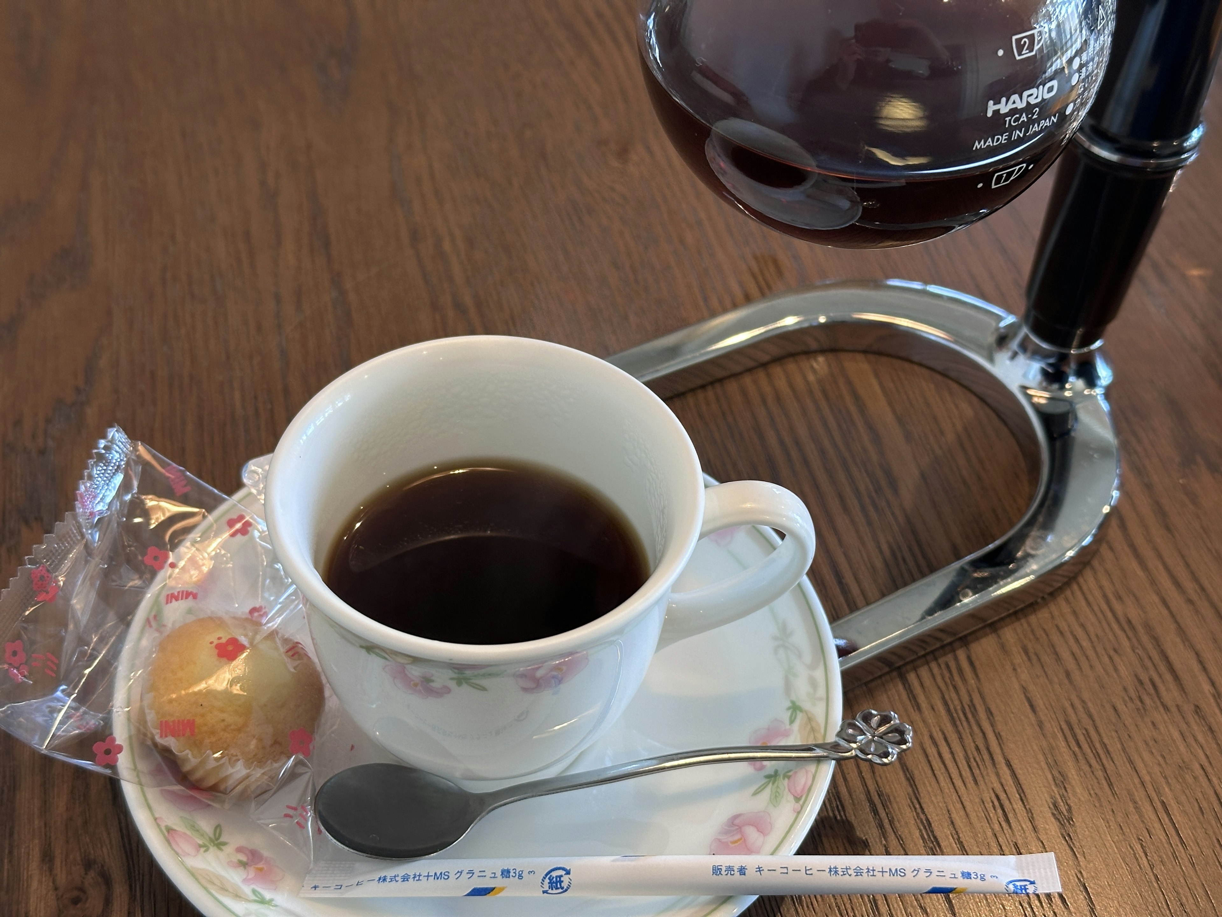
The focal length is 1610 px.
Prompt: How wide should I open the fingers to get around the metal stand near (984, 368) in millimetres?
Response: 97 mm

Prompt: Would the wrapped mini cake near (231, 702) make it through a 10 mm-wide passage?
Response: No

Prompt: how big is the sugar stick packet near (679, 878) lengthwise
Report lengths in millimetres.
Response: 130 mm

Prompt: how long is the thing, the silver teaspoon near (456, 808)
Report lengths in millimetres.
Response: 109 mm

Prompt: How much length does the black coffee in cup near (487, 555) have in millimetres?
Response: 62 mm

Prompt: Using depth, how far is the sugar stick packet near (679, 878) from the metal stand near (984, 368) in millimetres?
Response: 162 mm

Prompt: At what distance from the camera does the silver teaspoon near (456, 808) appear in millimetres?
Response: 292 mm

